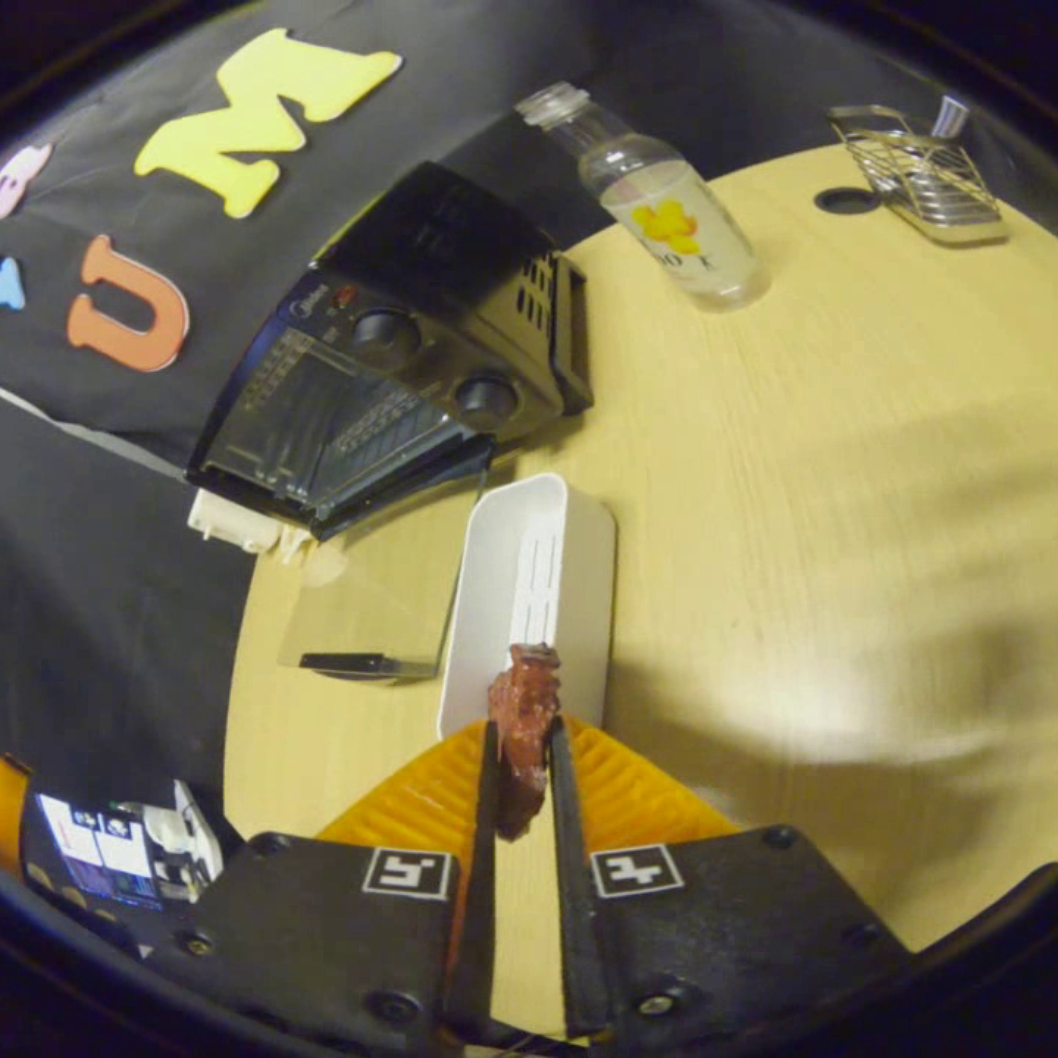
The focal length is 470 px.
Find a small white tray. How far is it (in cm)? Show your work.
Position in the image: (534, 597)
Edges: (454, 600), (610, 617)
Apparent span = √((610 − 454)² + (617 − 600)²) = 157 px
True span ≈ 8.2 cm
Distance = focal length × true span ÷ apparent span = 470 × 8.2 ÷ 157 = 24.5 cm
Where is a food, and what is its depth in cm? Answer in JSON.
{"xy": [520, 700], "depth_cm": 13.4}
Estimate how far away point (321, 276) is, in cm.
16.7
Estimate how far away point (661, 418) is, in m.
0.27
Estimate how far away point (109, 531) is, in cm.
70.8
